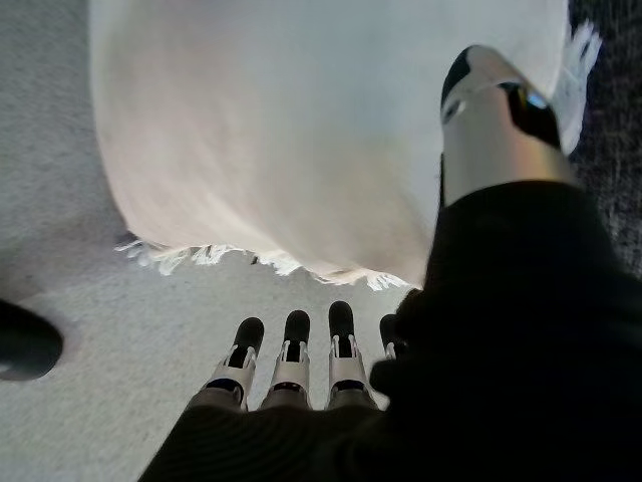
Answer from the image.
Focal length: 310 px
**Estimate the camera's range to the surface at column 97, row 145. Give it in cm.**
The surface at column 97, row 145 appears at a camera distance of 33.2 cm.

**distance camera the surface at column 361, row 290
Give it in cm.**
Seen from the camera, the surface at column 361, row 290 lies at a depth of 50.0 cm.

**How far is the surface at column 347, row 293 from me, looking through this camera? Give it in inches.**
The surface at column 347, row 293 appears at a camera distance of 19.3 in.

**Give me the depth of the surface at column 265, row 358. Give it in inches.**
From the lens, the surface at column 265, row 358 is about 17.4 in away.

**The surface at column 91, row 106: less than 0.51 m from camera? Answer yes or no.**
yes

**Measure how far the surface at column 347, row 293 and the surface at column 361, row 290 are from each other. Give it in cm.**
Straight-line distance, the surface at column 347, row 293 to the surface at column 361, row 290: 2.6 cm.

